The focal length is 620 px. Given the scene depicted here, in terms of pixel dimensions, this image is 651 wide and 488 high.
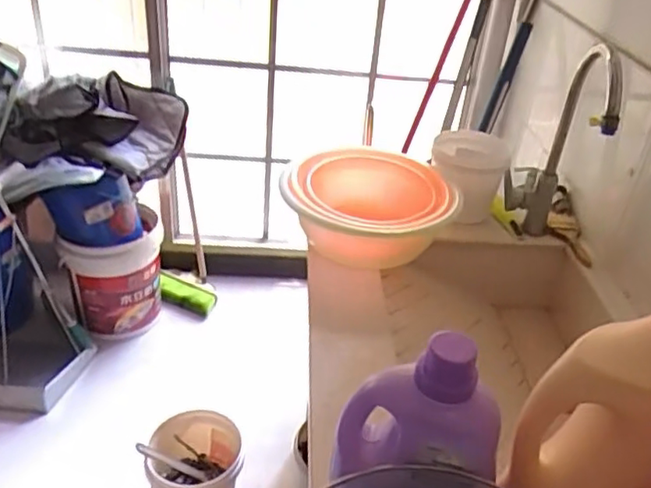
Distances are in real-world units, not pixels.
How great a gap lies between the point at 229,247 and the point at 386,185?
1220 mm

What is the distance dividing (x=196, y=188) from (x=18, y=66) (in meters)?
0.664

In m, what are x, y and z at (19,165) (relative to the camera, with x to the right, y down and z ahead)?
(-0.801, -0.205, 1.658)

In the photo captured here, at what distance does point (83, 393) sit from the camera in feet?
6.198

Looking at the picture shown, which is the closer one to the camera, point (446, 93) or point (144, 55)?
point (144, 55)

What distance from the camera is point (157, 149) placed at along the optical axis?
73.90 inches

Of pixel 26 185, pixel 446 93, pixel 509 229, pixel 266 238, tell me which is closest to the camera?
pixel 509 229

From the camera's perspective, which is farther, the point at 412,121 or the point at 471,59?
the point at 412,121

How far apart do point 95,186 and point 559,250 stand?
122.7 cm

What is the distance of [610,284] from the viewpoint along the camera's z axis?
1.238 m

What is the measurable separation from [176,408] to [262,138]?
91.1cm

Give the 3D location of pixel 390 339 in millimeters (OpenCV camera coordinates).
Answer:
(113, 165, 1057)

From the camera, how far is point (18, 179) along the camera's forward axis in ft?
5.540

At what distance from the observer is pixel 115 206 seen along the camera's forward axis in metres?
1.793

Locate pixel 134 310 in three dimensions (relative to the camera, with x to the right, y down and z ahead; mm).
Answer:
(-599, 210, 1972)

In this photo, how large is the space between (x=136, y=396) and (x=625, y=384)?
67.10 inches

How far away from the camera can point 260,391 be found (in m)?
2.061

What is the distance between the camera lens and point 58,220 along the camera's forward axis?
5.877 ft

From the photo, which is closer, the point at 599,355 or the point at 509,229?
the point at 599,355

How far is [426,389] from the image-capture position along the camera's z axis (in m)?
0.569

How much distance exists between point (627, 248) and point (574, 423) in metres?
0.757

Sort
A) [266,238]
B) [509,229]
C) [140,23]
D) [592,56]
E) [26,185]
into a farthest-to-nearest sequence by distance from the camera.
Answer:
[266,238] > [140,23] > [26,185] > [509,229] > [592,56]

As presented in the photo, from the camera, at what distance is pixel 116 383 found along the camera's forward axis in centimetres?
194.7
